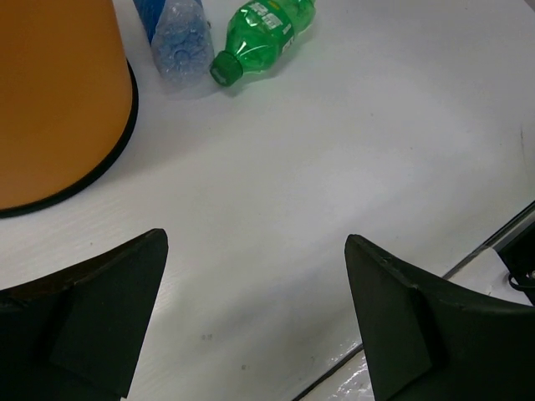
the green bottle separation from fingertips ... 0.268 meters
